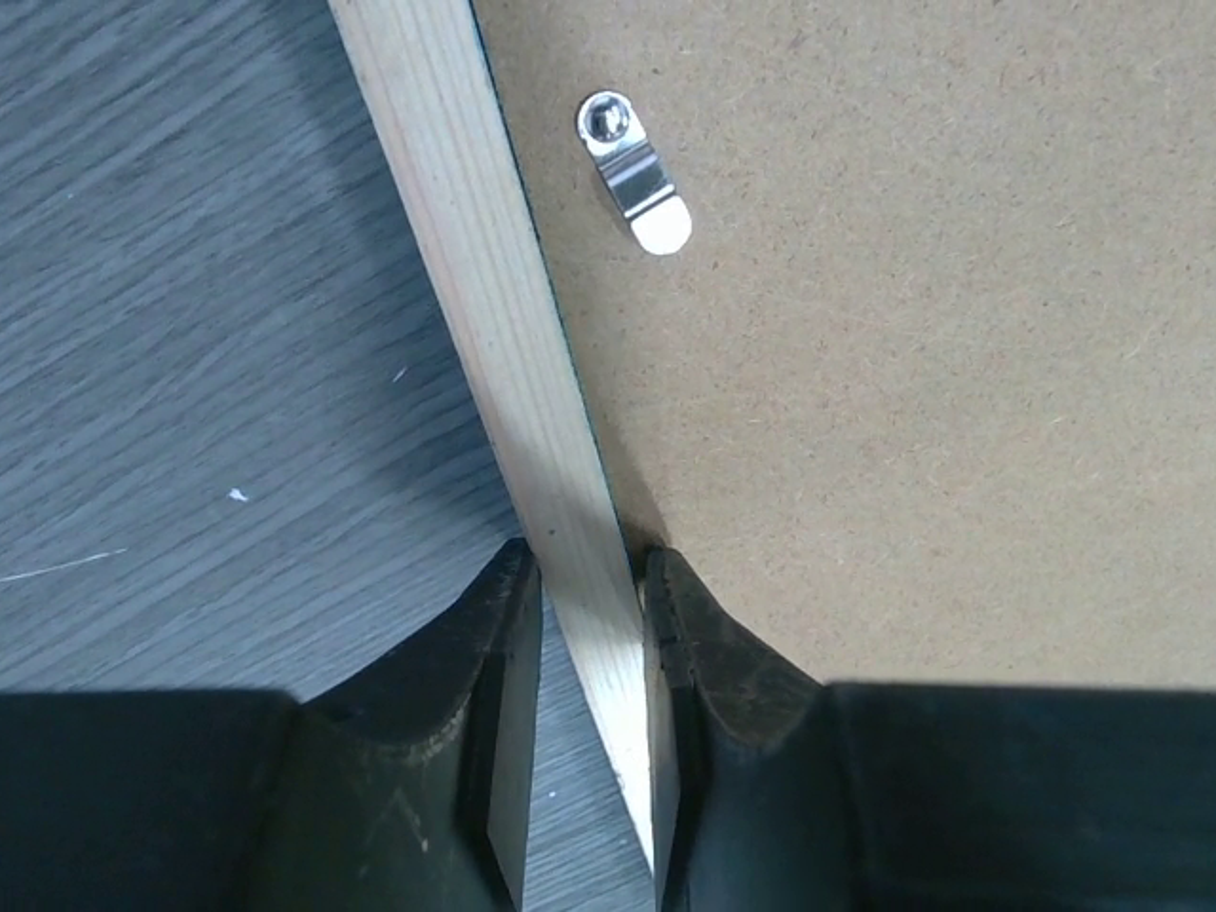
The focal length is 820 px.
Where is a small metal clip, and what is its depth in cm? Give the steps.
Pixel: (627, 162)
Edge pixels: (591, 96), (676, 250)
Size in the image = sqrt((676 - 591)^2 + (250 - 96)^2) = 176 px
Physical size: about 2.5 cm
Depth = focal length * physical size / size in the image = 820 * 2.5 / 176 = 11.6 cm
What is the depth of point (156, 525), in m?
0.141
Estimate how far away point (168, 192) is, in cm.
11.3
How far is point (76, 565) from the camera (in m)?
0.143
